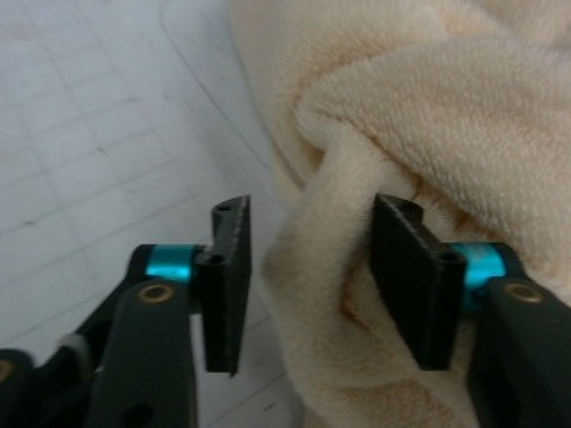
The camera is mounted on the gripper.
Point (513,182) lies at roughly 8.6 cm from the camera.
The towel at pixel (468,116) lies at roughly 9.1 cm from the camera.
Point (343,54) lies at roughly 11.5 cm from the camera.
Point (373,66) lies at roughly 10.1 cm from the camera.
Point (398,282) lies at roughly 8.7 cm from the camera.
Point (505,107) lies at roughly 8.9 cm from the camera.
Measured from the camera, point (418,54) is 9.6 cm away.
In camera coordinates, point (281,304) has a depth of 11.9 cm.
